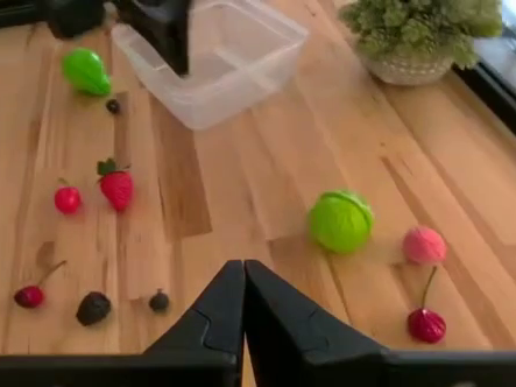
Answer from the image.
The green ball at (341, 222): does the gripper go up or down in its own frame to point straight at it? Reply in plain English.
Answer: For pointing at the green ball at (341, 222), the required vertical shift in the gripper frame is down.
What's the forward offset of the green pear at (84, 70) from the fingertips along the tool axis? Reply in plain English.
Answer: The remaining forward travel before the fingers are even with the green pear at (84, 70) is 381 millimeters.
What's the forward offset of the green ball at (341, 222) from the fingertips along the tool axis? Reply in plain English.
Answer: The remaining forward travel before the fingers are even with the green ball at (341, 222) is 179 millimeters.
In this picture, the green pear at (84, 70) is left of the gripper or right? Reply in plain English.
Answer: Compared with the jaws, the green pear at (84, 70) is off to the left.
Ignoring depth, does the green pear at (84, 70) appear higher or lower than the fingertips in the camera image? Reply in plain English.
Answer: The green pear at (84, 70) is higher in the camera image.
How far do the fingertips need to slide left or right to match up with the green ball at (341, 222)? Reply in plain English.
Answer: Laterally, the green ball at (341, 222) lies away from the gripper tips by 92 millimeters right.
